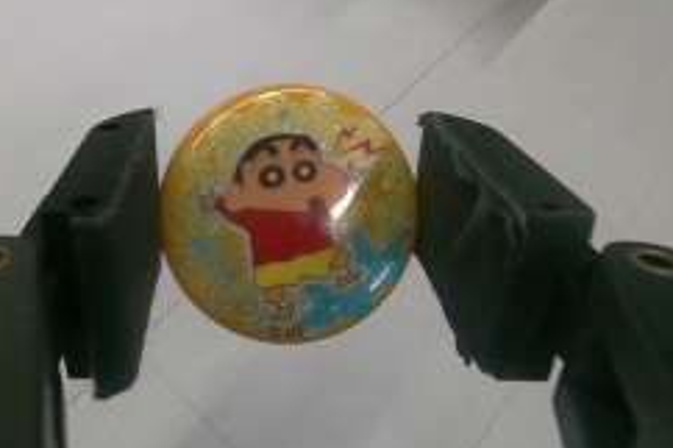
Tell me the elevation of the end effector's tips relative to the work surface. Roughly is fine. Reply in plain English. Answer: The tool tip's height over the work surface is 86 mm.
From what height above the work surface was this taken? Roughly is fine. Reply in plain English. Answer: The lens's height over the work surface is 178 mm.
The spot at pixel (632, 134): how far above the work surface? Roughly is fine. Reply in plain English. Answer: Relative to the work surface, the height of the spot at pixel (632, 134) is 0 mm.
